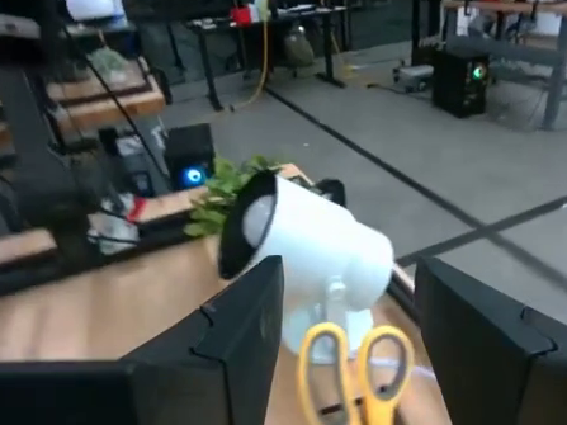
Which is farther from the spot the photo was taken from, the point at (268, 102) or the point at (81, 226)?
point at (268, 102)
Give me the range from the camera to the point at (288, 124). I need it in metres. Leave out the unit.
3.68
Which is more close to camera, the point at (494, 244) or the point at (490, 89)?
point at (494, 244)
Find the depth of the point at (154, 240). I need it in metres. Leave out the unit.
0.66
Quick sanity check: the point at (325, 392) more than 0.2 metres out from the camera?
Yes.
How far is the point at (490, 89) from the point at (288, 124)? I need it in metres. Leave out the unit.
1.78
